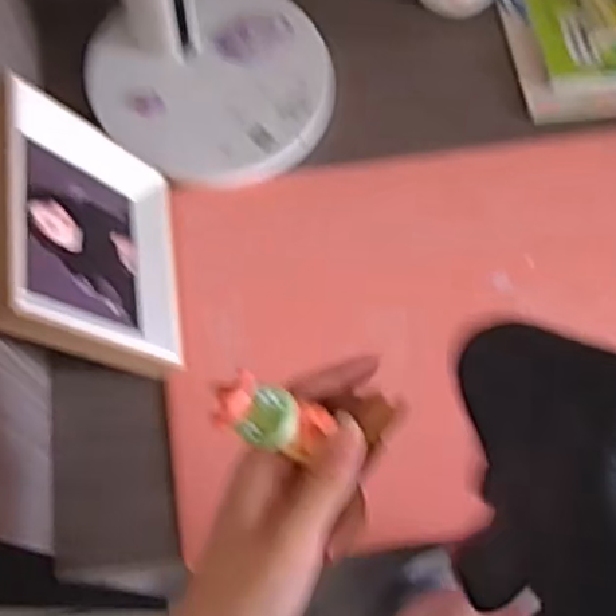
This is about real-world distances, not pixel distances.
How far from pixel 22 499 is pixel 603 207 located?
1.649 ft

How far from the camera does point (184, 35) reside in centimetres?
69.3

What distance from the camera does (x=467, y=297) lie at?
25.64 inches

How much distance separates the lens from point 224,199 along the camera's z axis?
67.4cm

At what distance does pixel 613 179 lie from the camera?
667mm

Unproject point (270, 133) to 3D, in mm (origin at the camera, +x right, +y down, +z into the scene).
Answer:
(-33, -152, 686)

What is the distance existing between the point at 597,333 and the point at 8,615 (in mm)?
1033

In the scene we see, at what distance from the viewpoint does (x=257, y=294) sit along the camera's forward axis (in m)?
0.650

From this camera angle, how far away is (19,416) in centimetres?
53.9

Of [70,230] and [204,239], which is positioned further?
[204,239]

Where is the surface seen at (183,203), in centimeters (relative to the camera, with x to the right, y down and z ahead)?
(-10.6, -8.9, 67.2)

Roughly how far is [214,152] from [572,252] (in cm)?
31.4

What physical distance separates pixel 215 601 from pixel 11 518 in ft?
0.859

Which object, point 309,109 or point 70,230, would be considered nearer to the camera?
point 70,230

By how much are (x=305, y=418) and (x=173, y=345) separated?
0.334 meters

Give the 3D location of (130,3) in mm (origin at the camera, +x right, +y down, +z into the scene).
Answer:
(-149, -256, 660)

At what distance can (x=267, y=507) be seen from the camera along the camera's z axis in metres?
0.294

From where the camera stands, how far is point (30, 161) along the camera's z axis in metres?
0.554

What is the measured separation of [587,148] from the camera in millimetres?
685

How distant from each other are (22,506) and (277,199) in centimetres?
31.6
